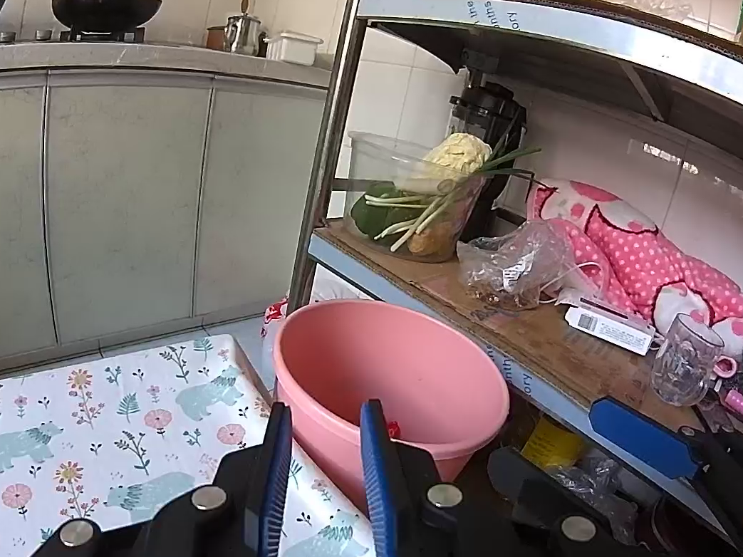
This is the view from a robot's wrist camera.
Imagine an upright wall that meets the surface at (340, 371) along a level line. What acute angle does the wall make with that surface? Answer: About 10 degrees
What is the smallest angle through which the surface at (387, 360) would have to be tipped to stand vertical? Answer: About 9 degrees
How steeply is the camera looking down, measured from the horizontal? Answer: About 23 degrees
